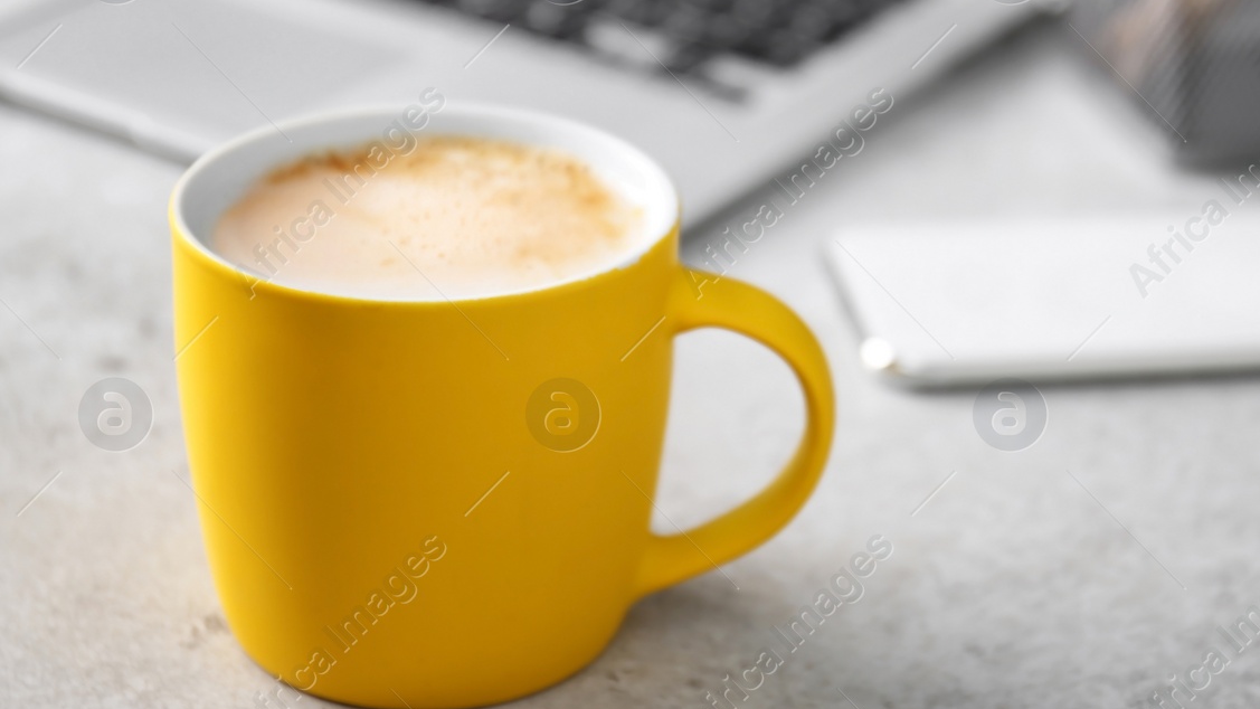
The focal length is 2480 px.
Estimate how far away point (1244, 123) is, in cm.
60.0
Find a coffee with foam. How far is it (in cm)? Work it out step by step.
Pixel: (429, 220)
Endpoints: (215, 227), (641, 213)
Size in pixels = √((641 - 215)² + (227 - 213)²) = 426 px
Real size ≈ 7.3 cm
Depth = focal length × real size / size in pixels = 2480 × 7.3 / 426 = 42.5 cm
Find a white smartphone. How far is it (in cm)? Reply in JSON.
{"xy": [1149, 293], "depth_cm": 53.4}
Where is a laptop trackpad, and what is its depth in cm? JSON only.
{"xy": [181, 57], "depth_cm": 59.3}
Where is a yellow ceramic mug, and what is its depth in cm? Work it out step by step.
Pixel: (452, 440)
Endpoints: (188, 445), (827, 424)
Size in pixels = √((827 - 188)² + (445 - 424)²) = 639 px
Real size ≈ 10.7 cm
Depth = focal length × real size / size in pixels = 2480 × 10.7 / 639 = 41.5 cm
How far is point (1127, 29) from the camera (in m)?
0.615
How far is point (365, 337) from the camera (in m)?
0.398
